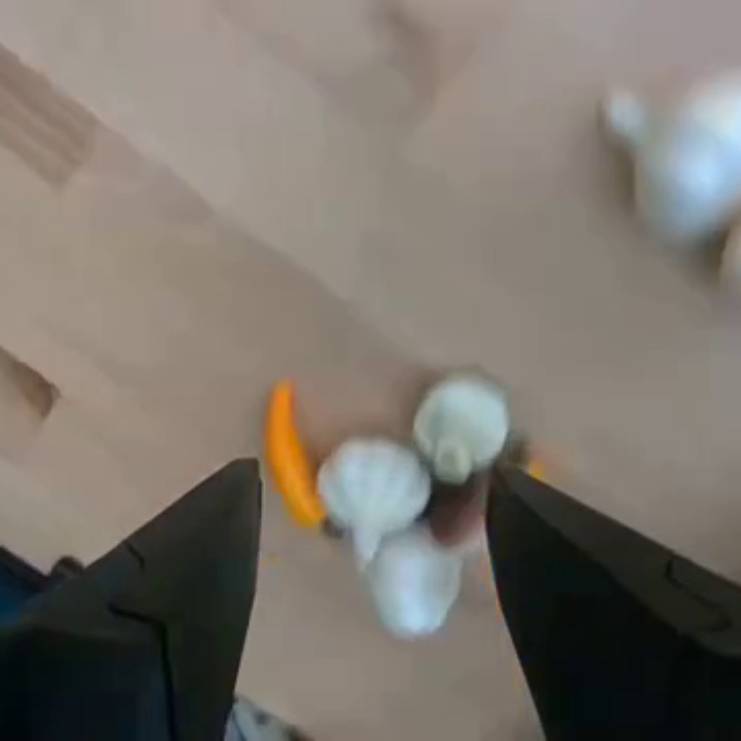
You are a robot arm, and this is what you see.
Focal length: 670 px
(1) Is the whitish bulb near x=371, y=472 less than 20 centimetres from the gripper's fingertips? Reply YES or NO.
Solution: YES
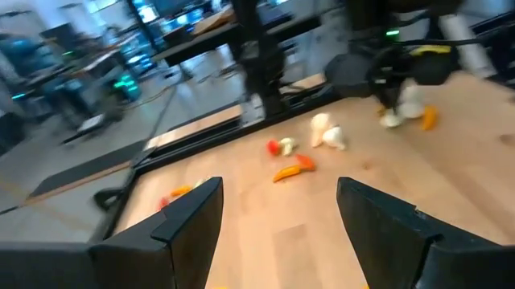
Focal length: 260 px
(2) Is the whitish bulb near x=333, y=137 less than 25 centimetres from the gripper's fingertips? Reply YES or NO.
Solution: NO
